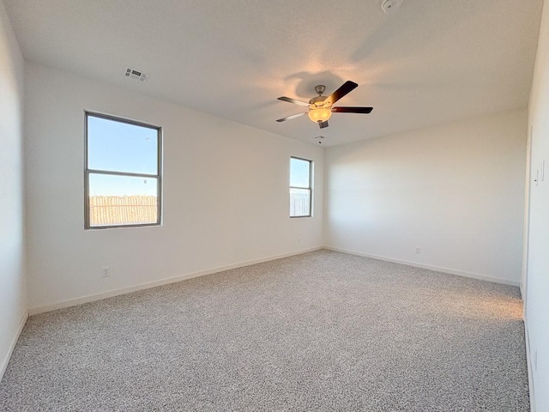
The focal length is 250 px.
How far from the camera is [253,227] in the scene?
477cm

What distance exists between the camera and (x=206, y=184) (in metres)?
4.02

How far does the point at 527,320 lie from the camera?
2.28m

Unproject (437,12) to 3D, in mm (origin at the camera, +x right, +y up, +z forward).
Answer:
(1183, 1408, 1800)

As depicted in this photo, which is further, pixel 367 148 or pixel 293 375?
pixel 367 148

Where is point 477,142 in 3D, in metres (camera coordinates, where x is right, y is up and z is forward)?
(3.28, 1.03, 4.00)

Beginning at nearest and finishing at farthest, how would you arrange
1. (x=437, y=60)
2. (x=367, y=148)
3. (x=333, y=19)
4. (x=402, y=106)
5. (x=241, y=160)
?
(x=333, y=19) → (x=437, y=60) → (x=402, y=106) → (x=241, y=160) → (x=367, y=148)

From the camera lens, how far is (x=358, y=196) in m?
5.61

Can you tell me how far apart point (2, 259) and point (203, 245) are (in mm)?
2405

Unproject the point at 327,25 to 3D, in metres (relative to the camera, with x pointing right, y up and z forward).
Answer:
(0.42, 1.43, 1.95)

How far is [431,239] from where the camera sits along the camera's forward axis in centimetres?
451

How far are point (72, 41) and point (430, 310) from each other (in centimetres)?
450

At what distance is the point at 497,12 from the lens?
70.5 inches

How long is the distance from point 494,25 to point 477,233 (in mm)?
3210

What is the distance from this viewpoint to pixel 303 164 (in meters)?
5.93

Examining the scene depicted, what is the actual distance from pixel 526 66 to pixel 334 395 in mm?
3469

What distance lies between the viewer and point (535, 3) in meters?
1.69

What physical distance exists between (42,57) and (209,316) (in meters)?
3.11

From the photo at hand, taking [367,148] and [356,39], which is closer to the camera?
[356,39]

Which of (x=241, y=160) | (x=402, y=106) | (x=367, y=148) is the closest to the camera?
(x=402, y=106)

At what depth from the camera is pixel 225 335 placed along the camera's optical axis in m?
2.24

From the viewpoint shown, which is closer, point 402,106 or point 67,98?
point 67,98

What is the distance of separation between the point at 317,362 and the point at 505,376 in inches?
51.6
